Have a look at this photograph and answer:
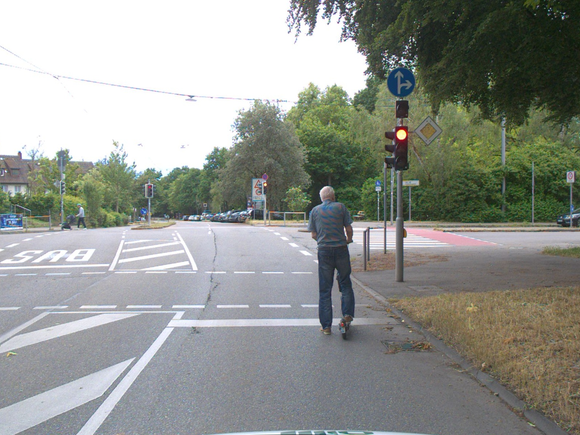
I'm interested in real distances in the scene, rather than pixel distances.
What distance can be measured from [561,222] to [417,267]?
2834cm

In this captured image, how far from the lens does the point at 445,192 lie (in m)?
43.6

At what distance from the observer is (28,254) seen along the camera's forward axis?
19199 mm

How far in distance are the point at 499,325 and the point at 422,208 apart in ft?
125

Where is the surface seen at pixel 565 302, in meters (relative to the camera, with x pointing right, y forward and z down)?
(3.46, 7.32, 1.02)

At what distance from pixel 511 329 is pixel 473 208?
3784cm

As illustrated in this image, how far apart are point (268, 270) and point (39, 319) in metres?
7.21

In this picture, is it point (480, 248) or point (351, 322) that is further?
point (480, 248)

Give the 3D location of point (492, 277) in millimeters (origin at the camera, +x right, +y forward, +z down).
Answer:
(4250, 12271, 1209)

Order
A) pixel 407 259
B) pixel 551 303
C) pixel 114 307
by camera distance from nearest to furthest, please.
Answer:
pixel 551 303 → pixel 114 307 → pixel 407 259

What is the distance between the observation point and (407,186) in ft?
144

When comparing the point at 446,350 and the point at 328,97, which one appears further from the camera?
the point at 328,97

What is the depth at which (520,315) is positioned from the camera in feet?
22.7

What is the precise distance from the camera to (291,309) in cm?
921

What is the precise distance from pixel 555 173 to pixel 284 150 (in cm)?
2238

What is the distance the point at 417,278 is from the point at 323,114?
200 ft

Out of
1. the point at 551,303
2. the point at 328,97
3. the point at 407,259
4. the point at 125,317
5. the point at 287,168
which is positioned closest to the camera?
the point at 551,303

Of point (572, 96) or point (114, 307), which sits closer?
point (114, 307)

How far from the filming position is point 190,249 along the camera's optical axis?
2033cm

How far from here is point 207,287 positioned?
11.7 meters

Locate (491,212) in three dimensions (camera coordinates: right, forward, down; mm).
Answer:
(14573, 42269, -342)

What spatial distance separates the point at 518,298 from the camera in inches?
318

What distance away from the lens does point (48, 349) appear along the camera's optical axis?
646cm
